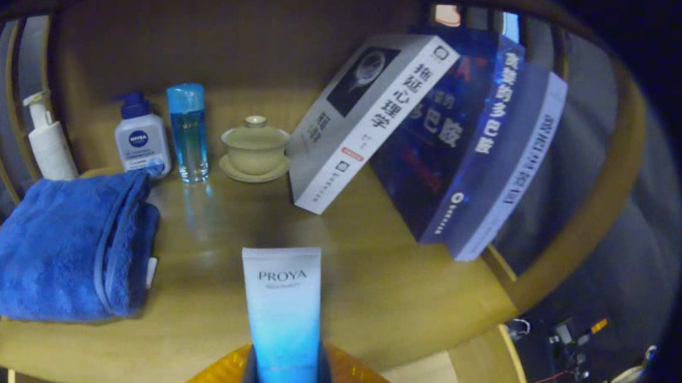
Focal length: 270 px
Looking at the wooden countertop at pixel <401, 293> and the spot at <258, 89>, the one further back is the spot at <258, 89>.
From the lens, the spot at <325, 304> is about 196 millimetres away.
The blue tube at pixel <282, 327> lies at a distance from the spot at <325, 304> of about 95 millimetres.
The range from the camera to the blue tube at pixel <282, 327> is 107 millimetres.
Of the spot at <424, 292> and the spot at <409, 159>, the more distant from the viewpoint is the spot at <409, 159>.
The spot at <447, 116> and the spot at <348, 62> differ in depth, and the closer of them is the spot at <447, 116>.
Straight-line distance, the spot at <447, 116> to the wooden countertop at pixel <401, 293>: 193 millimetres.
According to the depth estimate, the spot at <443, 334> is 190 millimetres from the camera.
